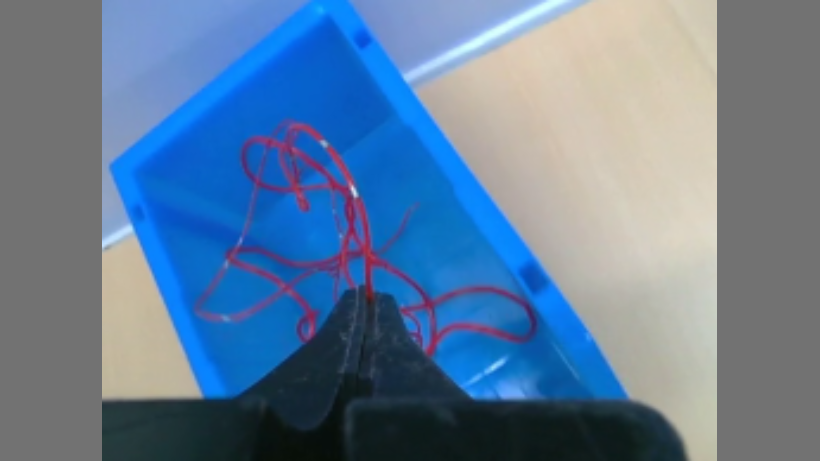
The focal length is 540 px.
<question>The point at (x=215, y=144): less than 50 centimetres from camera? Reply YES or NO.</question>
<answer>YES.</answer>
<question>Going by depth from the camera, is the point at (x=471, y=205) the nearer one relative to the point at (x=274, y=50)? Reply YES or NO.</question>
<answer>YES.</answer>
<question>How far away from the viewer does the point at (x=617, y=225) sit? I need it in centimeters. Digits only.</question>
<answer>30.3</answer>
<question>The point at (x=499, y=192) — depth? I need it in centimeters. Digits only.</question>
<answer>32.7</answer>
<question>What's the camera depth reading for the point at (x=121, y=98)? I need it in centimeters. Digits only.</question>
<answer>29.7</answer>
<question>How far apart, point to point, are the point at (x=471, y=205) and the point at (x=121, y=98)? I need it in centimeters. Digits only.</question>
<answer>21.4</answer>
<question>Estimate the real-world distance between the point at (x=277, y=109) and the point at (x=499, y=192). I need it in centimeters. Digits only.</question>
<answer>13.8</answer>
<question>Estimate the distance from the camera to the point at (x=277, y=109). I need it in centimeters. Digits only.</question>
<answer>29.0</answer>
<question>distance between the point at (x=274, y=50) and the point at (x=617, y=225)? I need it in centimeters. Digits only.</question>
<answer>20.5</answer>
